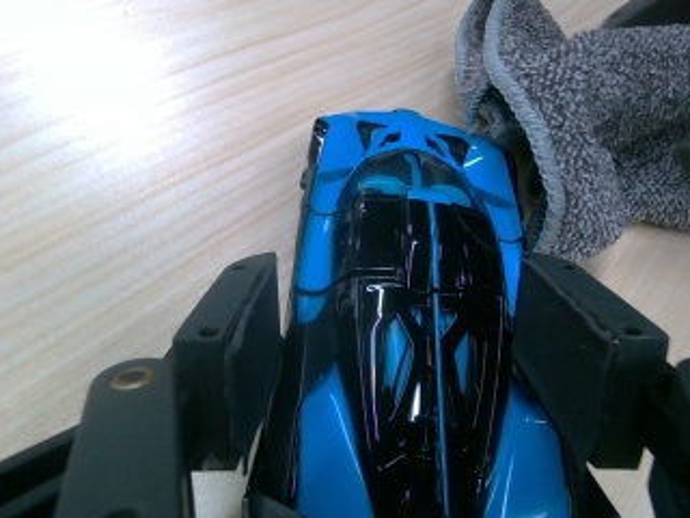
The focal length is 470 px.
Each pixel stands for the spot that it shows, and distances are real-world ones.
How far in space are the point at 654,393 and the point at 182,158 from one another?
0.151 meters

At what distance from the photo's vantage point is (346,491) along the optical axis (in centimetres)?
8.4

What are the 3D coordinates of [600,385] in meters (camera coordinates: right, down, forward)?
(0.036, 0.018, 0.065)

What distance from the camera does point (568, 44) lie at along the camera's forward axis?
144 millimetres

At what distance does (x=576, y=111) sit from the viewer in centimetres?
13.5

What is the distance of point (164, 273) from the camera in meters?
0.136

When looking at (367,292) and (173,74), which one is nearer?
(367,292)

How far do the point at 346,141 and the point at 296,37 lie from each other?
0.102 m

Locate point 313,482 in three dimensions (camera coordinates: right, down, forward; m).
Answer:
(-0.006, 0.040, 0.083)

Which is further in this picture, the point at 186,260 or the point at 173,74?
the point at 173,74

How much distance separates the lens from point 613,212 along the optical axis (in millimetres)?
137

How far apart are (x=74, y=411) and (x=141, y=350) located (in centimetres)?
2.0

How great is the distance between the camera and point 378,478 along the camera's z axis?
8.6 centimetres

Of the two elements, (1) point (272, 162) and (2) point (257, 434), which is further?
(1) point (272, 162)

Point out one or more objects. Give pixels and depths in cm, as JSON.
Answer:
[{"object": "blue toy car", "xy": [415, 314], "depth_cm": 10.1}]

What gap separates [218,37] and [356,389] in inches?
7.08

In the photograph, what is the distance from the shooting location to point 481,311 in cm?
10.3

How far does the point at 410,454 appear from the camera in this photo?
87 mm
